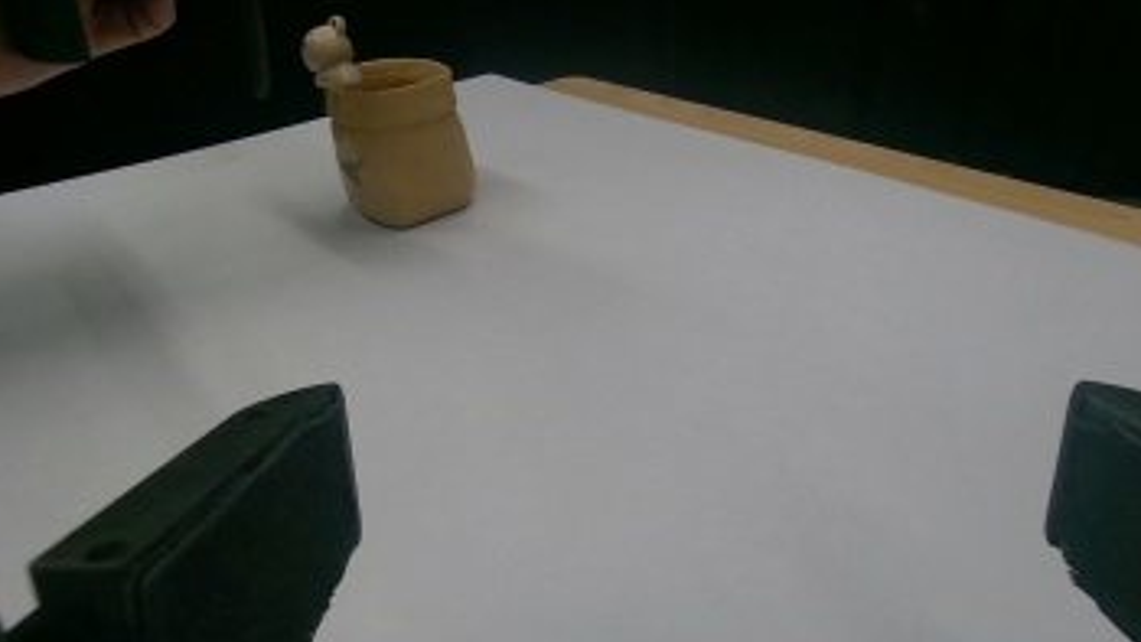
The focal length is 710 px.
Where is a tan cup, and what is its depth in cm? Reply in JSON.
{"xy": [399, 125], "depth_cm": 38.0}
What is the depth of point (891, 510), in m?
0.224
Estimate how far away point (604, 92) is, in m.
0.694
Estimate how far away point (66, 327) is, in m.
0.335
